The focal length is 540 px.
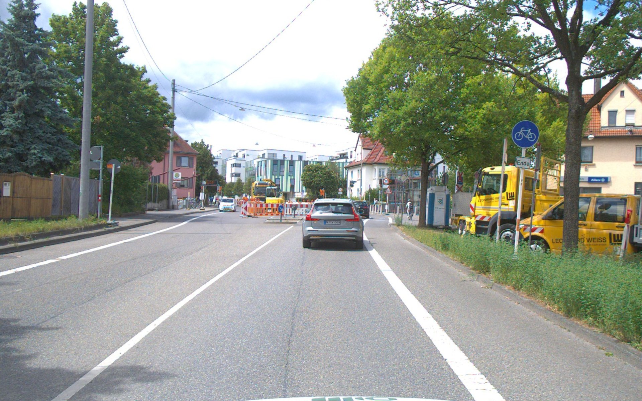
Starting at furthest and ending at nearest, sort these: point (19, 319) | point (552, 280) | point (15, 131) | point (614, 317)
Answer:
point (15, 131) → point (552, 280) → point (19, 319) → point (614, 317)

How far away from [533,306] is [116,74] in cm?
2902

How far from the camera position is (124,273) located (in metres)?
10.8

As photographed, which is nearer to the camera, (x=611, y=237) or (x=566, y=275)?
(x=566, y=275)

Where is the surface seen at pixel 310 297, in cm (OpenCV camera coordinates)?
(-25, 147, 829)

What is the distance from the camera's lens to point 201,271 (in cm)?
1107

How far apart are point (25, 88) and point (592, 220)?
957 inches

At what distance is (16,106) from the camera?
82.3ft

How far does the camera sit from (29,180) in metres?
21.6

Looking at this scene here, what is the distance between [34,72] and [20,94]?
6.32ft

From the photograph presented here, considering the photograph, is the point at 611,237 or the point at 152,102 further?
the point at 152,102

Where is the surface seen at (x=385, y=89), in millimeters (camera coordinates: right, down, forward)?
(2883, -5062, 26557)

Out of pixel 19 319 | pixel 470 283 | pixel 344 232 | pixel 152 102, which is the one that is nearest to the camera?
pixel 19 319

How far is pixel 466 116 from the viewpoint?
25449 mm

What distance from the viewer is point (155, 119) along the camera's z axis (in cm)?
3255

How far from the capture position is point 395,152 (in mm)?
32065

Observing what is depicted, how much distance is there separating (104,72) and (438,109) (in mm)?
18789

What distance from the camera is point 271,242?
59.7ft

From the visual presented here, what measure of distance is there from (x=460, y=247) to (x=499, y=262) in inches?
110

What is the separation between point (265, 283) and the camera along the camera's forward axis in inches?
378

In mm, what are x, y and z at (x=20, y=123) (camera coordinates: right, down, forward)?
(-14130, -3264, 24919)

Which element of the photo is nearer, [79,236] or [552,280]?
[552,280]

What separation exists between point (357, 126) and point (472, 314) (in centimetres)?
2247
